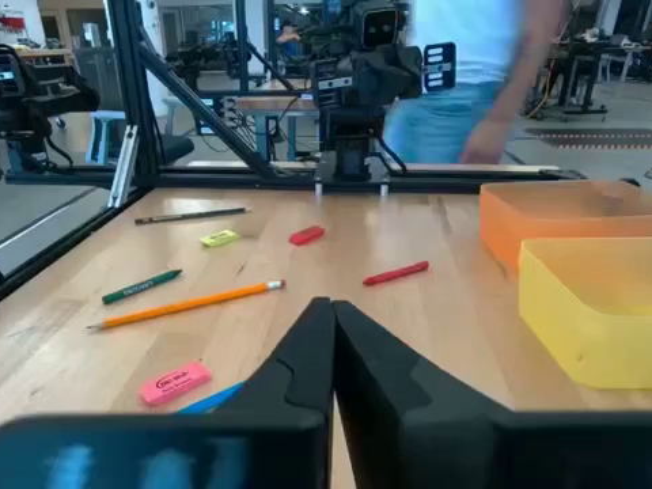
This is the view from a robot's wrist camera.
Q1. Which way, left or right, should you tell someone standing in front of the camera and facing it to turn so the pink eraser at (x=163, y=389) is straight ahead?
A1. Right

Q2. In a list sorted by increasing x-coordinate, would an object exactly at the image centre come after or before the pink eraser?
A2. After

